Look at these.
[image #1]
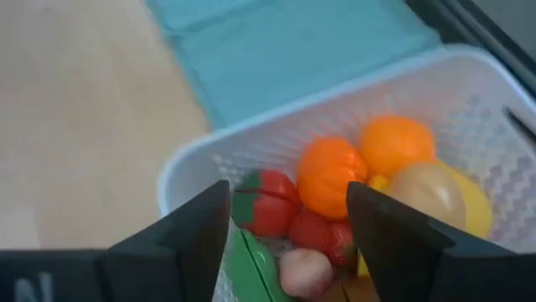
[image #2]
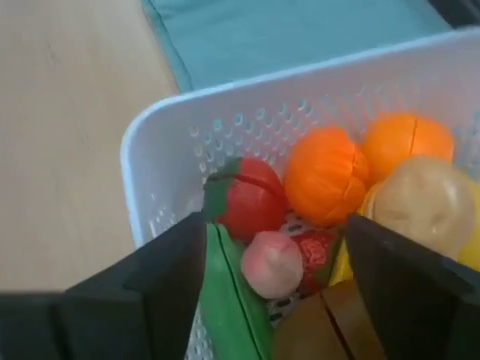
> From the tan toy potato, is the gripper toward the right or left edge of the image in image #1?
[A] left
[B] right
A
